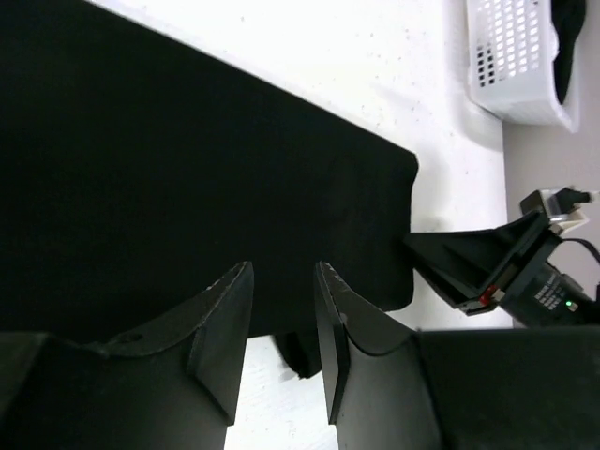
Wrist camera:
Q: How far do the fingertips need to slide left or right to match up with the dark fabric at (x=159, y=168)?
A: My estimate is 7 cm left.
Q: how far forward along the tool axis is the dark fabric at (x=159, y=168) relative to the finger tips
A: Estimated 7 cm.
